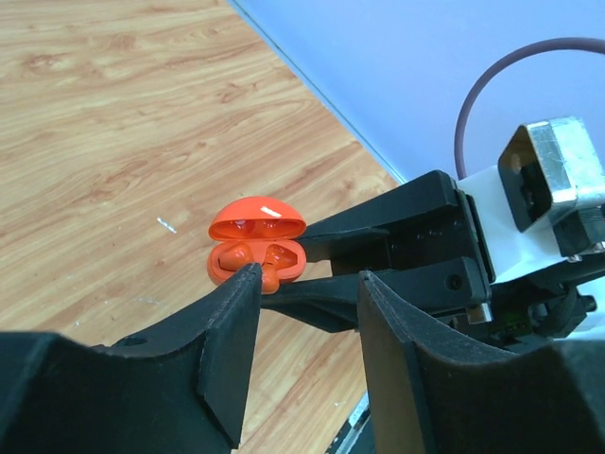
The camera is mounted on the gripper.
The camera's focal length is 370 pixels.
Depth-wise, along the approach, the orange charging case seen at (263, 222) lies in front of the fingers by 0.036 m.
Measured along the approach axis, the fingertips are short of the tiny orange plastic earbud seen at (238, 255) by 0.020 m.
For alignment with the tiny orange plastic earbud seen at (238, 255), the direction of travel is left.
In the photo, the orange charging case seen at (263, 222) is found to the left of the gripper.
